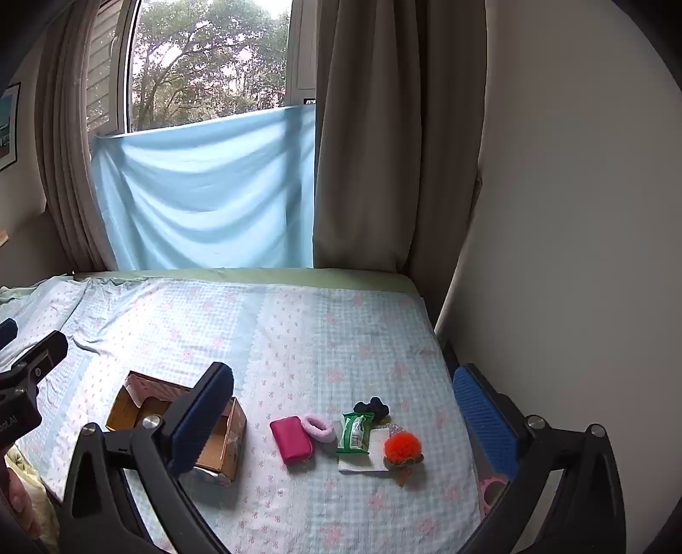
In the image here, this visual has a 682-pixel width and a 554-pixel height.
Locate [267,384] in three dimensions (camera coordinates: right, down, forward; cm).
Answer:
(-18.9, 23.4, 61.4)

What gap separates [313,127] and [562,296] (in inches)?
39.53

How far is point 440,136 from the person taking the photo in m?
0.71

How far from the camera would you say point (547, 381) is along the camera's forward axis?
1.438 ft

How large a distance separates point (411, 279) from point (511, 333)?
0.50 m

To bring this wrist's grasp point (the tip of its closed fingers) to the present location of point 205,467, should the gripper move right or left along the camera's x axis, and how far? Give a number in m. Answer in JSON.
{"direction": "left", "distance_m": 0.250}

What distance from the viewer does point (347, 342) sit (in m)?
0.74

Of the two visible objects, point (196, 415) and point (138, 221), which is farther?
point (138, 221)

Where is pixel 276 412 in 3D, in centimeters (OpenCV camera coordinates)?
(-15.4, 28.3, 55.4)

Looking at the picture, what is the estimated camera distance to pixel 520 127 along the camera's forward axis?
48.0 centimetres

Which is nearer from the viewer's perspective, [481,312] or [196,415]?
[196,415]

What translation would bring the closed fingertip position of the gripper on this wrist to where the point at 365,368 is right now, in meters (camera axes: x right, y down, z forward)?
(0.059, 0.165, 0.539)

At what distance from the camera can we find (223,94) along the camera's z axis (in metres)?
0.77

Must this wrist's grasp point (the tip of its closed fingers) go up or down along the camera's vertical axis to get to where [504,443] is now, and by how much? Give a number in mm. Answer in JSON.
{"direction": "down", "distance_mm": 17}

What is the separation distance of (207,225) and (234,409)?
37.69 inches

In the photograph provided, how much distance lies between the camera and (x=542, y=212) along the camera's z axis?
47.0 cm

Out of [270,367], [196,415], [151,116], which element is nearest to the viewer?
[196,415]

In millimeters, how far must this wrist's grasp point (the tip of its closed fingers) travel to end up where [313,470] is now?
466

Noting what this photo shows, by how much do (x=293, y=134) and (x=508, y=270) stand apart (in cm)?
91.6

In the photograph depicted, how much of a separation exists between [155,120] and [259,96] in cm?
52.8

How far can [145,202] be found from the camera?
99.1 centimetres

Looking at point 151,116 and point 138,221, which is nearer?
point 151,116

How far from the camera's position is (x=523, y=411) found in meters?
0.50

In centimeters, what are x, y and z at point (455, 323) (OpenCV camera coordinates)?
(43.8, 12.1, 94.3)

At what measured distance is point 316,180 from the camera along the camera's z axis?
2.766 ft

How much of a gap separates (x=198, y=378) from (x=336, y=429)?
38.8 centimetres

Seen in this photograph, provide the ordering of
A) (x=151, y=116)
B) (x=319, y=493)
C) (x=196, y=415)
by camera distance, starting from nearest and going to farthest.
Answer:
(x=196, y=415), (x=319, y=493), (x=151, y=116)
